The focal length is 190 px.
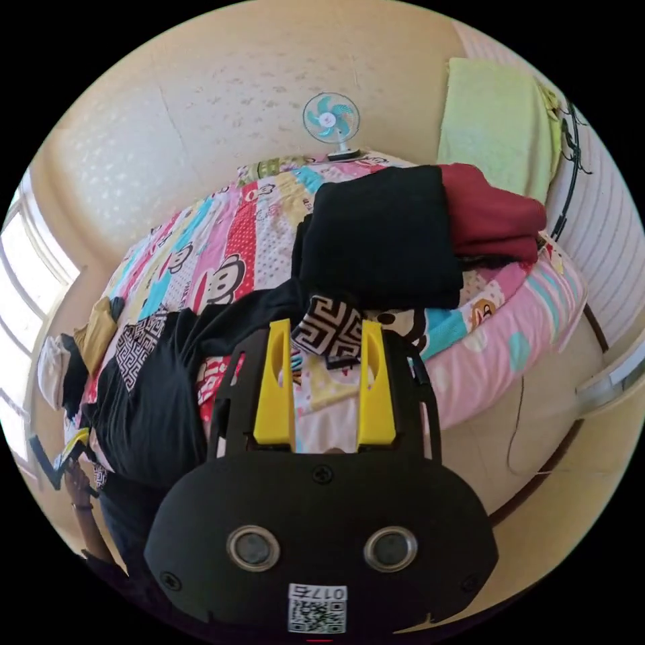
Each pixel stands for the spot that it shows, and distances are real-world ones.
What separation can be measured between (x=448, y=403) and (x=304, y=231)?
408mm

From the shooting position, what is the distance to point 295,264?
330 mm

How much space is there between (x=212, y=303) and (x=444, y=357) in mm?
450

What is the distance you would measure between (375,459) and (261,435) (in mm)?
40

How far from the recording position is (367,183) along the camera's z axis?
313 mm

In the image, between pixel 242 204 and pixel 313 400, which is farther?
pixel 242 204

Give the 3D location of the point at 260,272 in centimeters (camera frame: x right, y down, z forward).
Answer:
(-13.9, -12.6, 39.5)

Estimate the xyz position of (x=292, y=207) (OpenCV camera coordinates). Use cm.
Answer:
(-10.4, -41.7, 56.7)

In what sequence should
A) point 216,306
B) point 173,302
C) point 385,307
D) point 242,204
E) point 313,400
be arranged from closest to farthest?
1. point 313,400
2. point 385,307
3. point 216,306
4. point 173,302
5. point 242,204

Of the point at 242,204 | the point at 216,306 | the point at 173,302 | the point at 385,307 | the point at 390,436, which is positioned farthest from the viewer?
the point at 242,204

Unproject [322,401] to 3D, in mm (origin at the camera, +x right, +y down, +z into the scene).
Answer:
(-1, 85, 214)

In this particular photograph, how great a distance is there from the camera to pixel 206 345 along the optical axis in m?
0.284

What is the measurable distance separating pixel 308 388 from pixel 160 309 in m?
0.519

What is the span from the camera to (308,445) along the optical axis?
0.652 feet

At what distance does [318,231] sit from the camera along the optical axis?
288mm

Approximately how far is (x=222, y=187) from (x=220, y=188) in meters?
0.020

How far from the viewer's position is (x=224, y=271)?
436 mm

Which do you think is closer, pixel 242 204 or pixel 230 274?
pixel 230 274

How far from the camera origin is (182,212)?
103.6cm

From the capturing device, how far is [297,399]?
0.220 m

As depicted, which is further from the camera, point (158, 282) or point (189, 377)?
point (158, 282)

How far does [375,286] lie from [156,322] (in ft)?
1.736

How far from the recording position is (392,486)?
40mm
